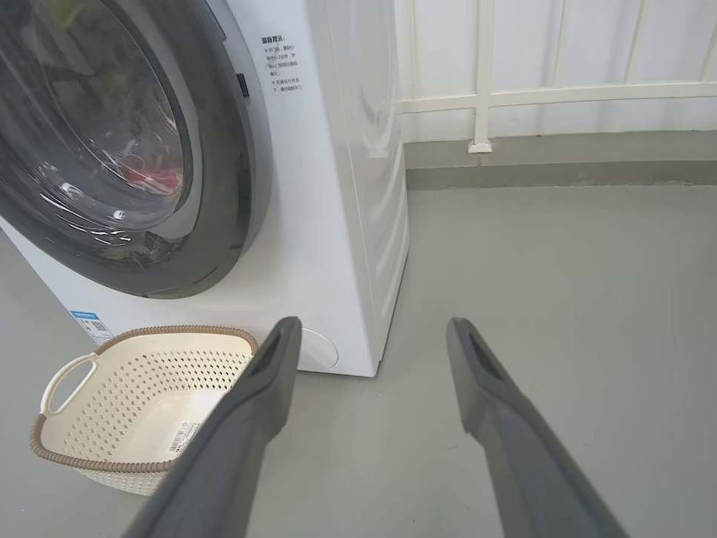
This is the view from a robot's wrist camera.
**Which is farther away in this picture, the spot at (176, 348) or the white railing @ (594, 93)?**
the white railing @ (594, 93)

